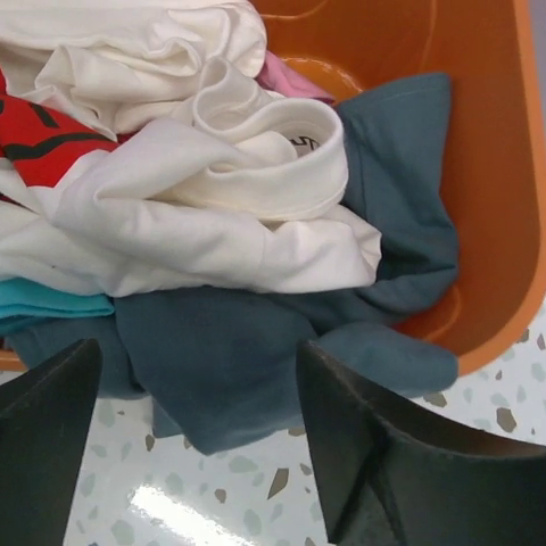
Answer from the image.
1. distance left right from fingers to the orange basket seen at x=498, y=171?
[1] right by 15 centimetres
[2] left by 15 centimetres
1
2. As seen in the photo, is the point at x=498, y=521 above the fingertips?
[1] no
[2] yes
1
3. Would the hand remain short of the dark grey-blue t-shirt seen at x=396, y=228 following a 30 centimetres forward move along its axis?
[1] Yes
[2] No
2
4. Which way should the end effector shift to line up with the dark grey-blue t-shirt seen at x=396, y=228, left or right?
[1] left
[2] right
2
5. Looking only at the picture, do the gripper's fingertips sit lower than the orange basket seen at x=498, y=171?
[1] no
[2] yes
2
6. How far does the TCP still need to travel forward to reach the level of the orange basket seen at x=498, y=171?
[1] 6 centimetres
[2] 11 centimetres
2
